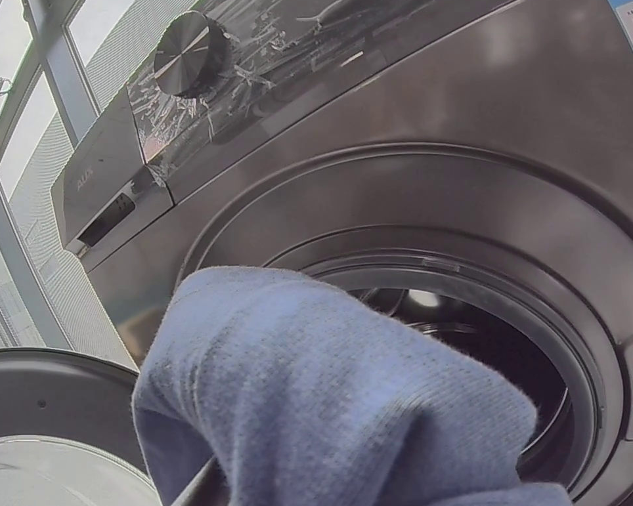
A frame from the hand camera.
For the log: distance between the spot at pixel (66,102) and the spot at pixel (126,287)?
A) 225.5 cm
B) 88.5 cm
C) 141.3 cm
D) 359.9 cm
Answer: C)
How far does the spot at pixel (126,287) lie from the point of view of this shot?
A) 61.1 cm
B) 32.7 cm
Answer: B)
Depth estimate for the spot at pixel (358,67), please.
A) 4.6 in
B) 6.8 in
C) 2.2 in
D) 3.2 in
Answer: B)
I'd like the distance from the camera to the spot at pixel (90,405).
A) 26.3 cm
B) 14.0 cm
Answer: A)
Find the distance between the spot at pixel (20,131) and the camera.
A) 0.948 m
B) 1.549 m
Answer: B)
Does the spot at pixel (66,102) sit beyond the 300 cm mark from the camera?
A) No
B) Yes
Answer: A)
